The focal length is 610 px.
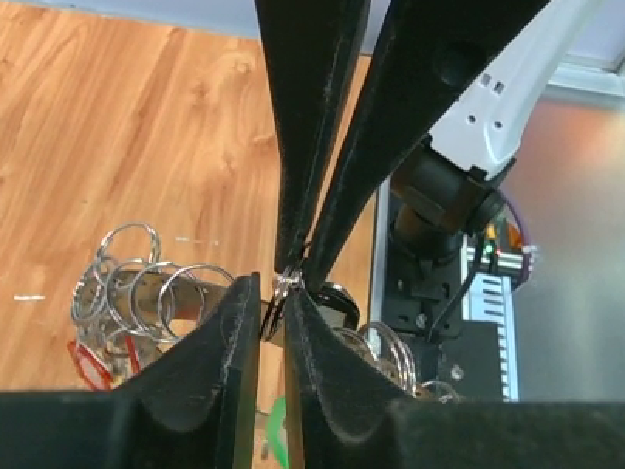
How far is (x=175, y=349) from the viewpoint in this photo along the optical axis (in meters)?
0.10

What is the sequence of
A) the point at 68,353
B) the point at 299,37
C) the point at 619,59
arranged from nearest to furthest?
the point at 299,37
the point at 68,353
the point at 619,59

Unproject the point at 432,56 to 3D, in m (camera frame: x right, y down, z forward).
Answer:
(0.019, -0.029, 0.099)

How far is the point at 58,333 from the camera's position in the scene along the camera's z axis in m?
0.50

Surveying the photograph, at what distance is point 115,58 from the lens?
0.68 m

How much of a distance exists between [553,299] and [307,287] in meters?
0.48

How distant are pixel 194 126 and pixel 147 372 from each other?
1.886ft

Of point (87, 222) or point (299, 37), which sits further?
point (87, 222)

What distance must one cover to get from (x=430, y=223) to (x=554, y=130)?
275mm

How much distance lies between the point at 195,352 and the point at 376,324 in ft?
1.42

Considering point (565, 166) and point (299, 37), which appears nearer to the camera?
point (299, 37)

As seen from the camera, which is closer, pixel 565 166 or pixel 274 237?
pixel 274 237

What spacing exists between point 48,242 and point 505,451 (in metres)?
0.57

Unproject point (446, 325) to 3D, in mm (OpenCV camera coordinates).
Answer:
(117, 80, 544)

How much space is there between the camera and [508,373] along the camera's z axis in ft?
1.74

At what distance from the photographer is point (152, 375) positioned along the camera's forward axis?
0.09 m

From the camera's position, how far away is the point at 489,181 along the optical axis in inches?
17.96

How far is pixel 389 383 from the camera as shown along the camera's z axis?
0.09 m

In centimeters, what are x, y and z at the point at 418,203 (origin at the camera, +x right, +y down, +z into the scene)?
(8.4, -2.5, 48.9)

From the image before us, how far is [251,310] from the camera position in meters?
0.13

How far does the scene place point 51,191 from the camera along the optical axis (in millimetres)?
571

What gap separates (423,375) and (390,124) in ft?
1.43

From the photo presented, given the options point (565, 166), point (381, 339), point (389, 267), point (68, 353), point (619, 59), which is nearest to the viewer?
point (68, 353)
